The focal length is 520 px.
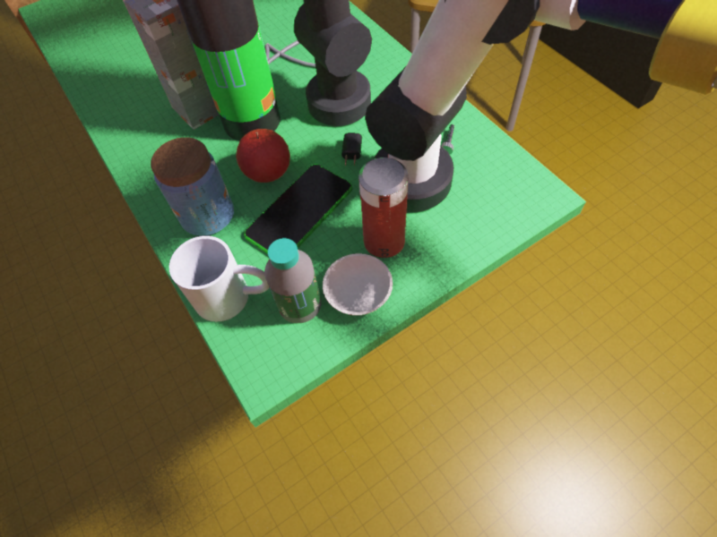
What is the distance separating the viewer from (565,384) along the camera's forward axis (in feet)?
4.780

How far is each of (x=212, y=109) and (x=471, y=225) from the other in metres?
0.429

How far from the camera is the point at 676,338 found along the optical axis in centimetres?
150.9

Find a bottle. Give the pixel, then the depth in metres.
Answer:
(292, 282), 0.546 metres

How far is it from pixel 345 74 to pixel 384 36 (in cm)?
22.7

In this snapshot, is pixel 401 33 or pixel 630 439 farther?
pixel 401 33

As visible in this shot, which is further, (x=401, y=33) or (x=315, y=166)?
(x=401, y=33)

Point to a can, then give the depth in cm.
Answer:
[384,206], 56.6 cm

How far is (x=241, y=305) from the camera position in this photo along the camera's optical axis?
630 mm

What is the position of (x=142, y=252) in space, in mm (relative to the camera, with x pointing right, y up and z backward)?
(-724, 53, -1755)

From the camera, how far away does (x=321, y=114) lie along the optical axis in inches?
30.29

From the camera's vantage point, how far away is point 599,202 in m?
1.767

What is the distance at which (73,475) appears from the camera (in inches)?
55.01

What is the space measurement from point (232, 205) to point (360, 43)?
27.4 cm

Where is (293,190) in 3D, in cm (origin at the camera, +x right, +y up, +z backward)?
(-8.9, 10.8, -71.6)

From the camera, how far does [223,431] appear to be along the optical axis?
1437 millimetres

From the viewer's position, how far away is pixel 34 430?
4.809 feet

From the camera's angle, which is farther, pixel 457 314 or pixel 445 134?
pixel 457 314

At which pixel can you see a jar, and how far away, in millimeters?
(192, 185), 611 millimeters

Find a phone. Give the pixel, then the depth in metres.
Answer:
(299, 208), 0.699 metres

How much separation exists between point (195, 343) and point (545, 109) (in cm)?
152.9
